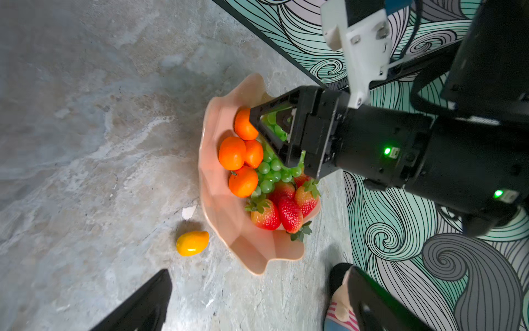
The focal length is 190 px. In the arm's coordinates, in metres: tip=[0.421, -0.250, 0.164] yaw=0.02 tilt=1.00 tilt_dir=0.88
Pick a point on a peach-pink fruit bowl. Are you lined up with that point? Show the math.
Peach-pink fruit bowl: at (256, 245)
Spot straight below the gripper: (154, 245)
Gap right in the image: about 0.116 m
Gap up in the image: about -0.008 m
Image right, in the arm's axes = (cos(yaw), sin(yaw)) = (cos(0.02), sin(0.02)) = (1.000, 0.020)
Image up, in the arm's axes = (-sin(yaw), cos(yaw)) = (-0.020, 1.000)
Move = gap right * image right + gap up * image up = 0.116 * (1.000, 0.020) + (-0.008) * (-0.020, 1.000) = (0.116, -0.006) m
Target = tip + move = (0.421, -0.250) + (0.116, -0.006) = (0.537, -0.256) m
Length of the move = sqrt(0.116^2 + (-0.006)^2) = 0.116 m
Lined up (within 0.02 m)? 0.116 >= 0.02, so no
